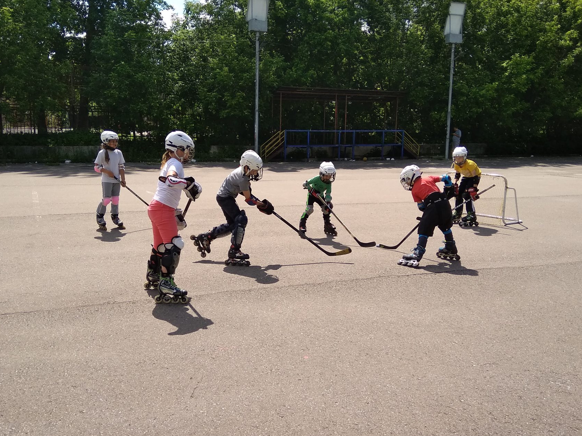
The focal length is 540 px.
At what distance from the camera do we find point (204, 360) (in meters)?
4.53

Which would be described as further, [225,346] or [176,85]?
[176,85]

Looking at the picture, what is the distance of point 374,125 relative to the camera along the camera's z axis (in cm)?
3053

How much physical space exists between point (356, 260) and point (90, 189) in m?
9.48

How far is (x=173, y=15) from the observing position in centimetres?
3020

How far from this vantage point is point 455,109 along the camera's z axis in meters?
28.6

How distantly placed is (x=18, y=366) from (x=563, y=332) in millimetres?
5006

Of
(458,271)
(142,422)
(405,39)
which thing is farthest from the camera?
(405,39)

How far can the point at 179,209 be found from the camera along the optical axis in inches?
241

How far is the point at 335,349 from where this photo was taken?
4812mm

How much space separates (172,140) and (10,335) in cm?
250

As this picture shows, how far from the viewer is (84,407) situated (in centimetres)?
376

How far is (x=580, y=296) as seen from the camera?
653 cm

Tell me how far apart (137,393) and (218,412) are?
2.22ft

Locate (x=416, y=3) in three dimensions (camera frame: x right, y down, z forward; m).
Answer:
(6.97, -11.92, 30.20)

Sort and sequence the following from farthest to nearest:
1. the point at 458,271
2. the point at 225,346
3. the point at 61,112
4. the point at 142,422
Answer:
the point at 61,112
the point at 458,271
the point at 225,346
the point at 142,422

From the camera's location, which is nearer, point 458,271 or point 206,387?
point 206,387

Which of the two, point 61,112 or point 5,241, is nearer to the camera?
point 5,241

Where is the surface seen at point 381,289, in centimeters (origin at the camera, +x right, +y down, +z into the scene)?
(110, 87, 657)

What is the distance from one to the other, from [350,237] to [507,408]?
5.70 m

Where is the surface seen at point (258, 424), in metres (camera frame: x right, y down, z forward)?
(-0.22, 1.39, 3.63)

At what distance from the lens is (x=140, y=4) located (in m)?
25.7

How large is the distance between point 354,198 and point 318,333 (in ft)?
29.5
